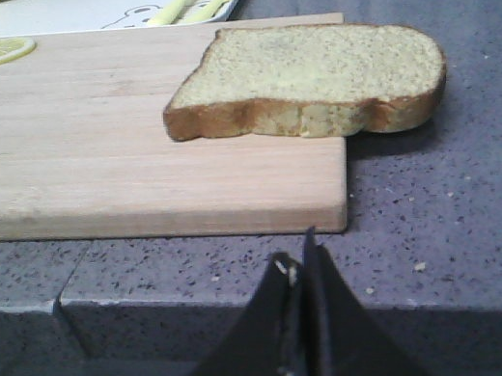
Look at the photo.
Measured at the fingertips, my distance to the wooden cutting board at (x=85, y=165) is sixteen centimetres.
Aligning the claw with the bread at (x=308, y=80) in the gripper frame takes zero centimetres right and two centimetres up.
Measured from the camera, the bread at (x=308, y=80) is twenty-six centimetres away.
